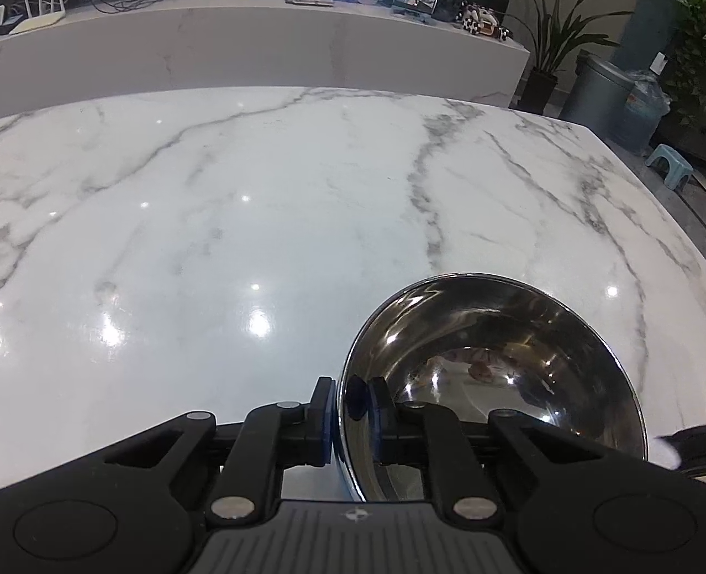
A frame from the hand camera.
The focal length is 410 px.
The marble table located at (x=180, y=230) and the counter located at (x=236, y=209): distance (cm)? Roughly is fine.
Around 4 centimetres.
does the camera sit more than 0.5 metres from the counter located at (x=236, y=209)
No.
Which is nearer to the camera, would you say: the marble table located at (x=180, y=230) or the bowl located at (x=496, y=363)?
The bowl.
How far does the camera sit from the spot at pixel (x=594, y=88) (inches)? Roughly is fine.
Around 55 inches.
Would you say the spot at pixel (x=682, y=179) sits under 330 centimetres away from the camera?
Yes.
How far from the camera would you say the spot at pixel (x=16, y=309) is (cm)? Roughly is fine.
Around 19 centimetres.
